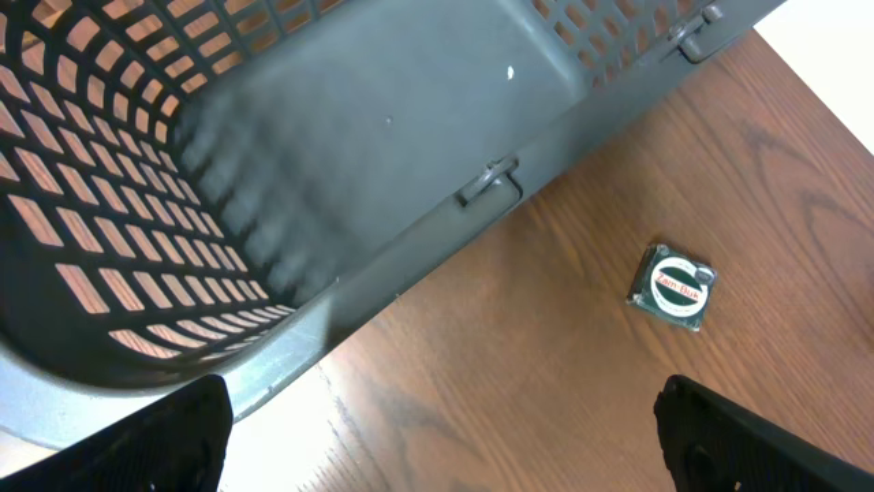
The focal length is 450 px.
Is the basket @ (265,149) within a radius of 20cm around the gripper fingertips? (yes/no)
no
